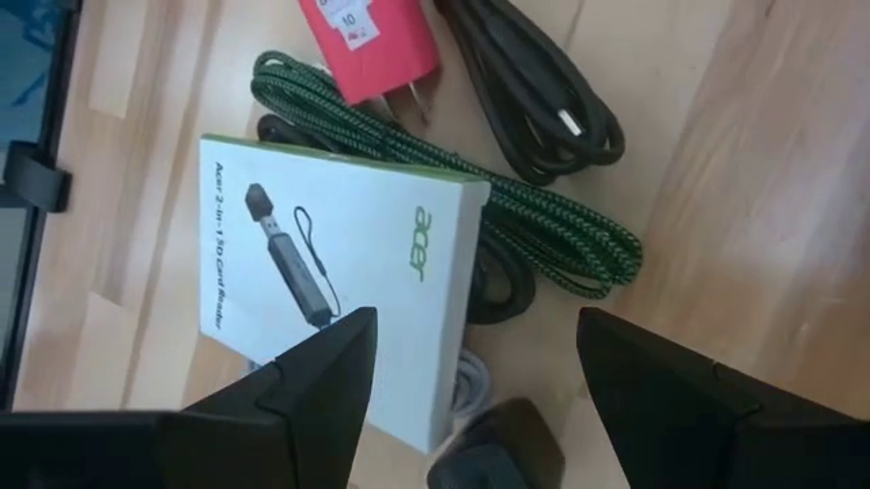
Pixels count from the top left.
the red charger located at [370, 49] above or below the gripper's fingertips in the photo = above
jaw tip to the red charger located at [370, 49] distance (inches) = 3.8
